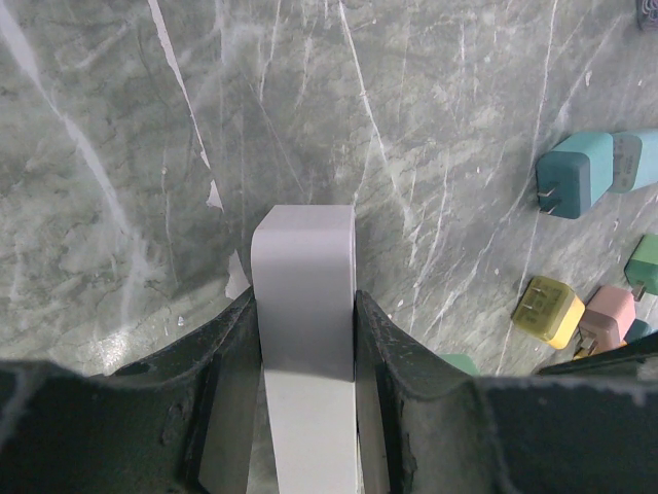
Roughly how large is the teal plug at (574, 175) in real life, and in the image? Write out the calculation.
Real span ≈ 5.6 cm
Endpoints: (574, 134), (574, 218)
Span in the image = 218 - 134 = 84 px
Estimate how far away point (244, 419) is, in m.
0.107
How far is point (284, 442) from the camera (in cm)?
15.1
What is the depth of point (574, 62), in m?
0.249
